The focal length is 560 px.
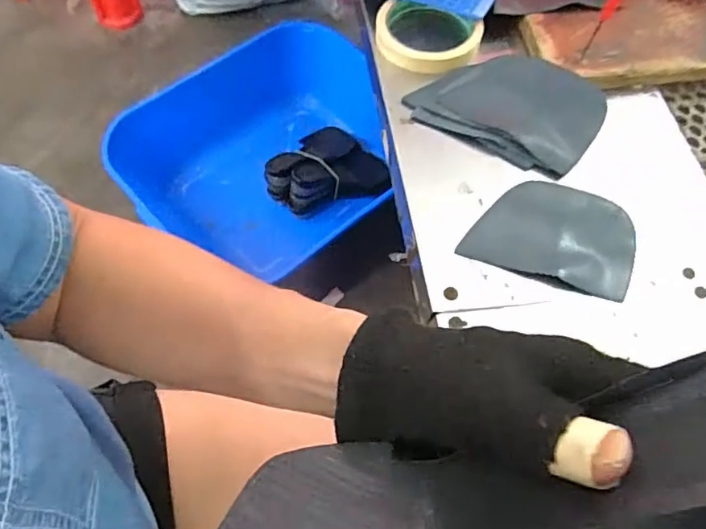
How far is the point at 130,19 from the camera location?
5.054 ft

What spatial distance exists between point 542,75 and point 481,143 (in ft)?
0.267

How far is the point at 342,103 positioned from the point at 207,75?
34.3 cm

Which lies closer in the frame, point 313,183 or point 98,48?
point 313,183

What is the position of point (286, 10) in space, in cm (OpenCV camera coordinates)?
(-19.5, -75.2, 164.0)

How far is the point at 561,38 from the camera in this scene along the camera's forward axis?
480 mm

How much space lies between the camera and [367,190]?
4.137ft

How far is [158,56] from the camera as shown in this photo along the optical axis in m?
1.490

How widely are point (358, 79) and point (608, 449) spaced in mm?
1268

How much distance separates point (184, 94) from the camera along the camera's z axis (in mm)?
1375

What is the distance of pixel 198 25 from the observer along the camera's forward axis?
157.4cm

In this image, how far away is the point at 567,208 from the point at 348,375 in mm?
256

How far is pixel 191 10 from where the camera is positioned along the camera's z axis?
5.202ft

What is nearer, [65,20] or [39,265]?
[39,265]

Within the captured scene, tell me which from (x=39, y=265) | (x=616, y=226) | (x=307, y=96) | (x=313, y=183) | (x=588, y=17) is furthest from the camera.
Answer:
(x=307, y=96)

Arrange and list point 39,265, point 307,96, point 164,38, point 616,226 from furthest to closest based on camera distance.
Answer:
point 164,38
point 307,96
point 616,226
point 39,265

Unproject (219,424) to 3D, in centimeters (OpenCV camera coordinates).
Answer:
(-10.7, 12.8, 44.3)

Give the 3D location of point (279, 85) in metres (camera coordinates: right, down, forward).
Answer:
(-0.180, -0.440, 1.365)

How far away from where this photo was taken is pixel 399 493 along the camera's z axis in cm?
20.5

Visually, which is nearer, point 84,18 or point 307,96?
point 307,96

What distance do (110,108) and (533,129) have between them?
1.427 metres

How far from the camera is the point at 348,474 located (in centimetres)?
21.5

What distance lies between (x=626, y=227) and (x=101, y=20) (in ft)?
5.198
